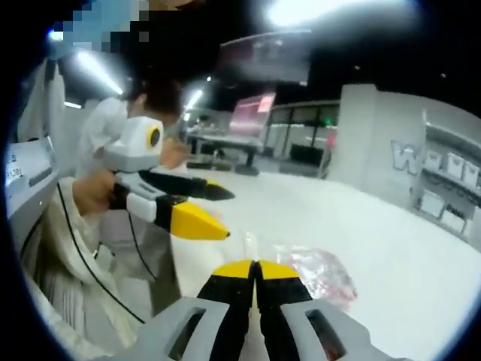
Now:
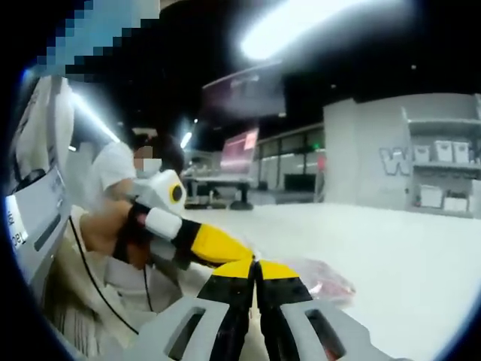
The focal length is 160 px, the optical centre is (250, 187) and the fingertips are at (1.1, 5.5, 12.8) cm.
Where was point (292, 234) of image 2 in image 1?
[297, 210]
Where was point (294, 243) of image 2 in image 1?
[299, 221]
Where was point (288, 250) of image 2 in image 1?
[293, 229]
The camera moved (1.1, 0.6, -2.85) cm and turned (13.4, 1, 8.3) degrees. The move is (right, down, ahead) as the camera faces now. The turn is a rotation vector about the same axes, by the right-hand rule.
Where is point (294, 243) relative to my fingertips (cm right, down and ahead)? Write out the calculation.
In image 1: (299, 221)
Lens distortion: too large to triangulate
Estimated depth: about 30.7 cm
Right of the camera: about 9.2 cm
Down from the camera: about 11.6 cm
Offset = (right, down, depth) - fingertips = (9.2, 11.6, 30.7) - (1.1, 5.5, 12.8) = (8.1, 6.1, 17.9) cm
Between the fingers? no
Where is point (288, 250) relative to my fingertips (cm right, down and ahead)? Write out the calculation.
In image 1: (293, 229)
Lens distortion: too large to triangulate
Estimated depth: about 26.7 cm
Right of the camera: about 7.0 cm
Down from the camera: about 11.5 cm
Offset = (right, down, depth) - fingertips = (7.0, 11.5, 26.7) - (1.1, 5.5, 12.8) = (5.9, 6.0, 13.9) cm
Between the fingers? no
